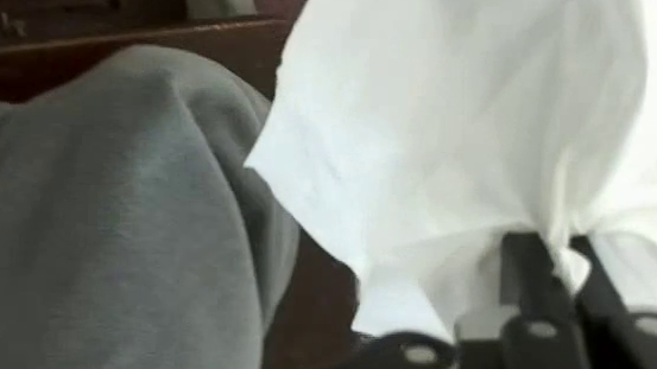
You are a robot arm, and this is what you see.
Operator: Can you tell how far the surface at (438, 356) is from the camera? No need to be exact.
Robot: 12 centimeters
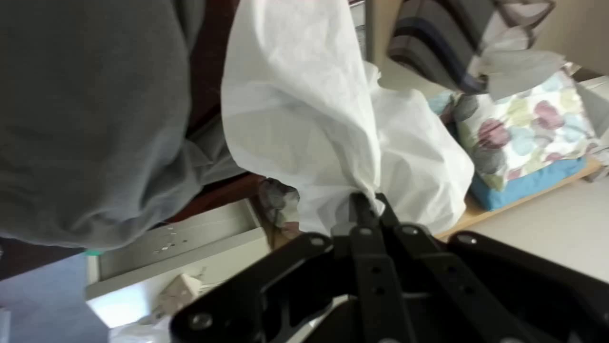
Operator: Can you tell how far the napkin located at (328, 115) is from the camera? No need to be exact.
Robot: 16 centimeters
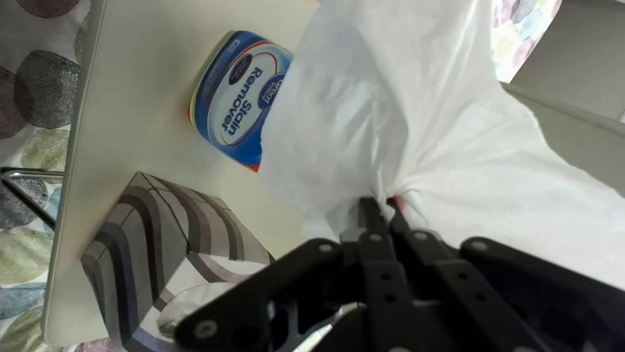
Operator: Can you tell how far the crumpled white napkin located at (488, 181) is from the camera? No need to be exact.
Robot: 17 centimeters
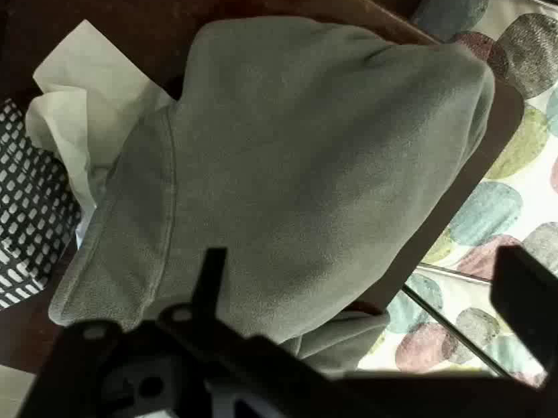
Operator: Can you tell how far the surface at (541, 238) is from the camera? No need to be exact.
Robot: 98 centimeters
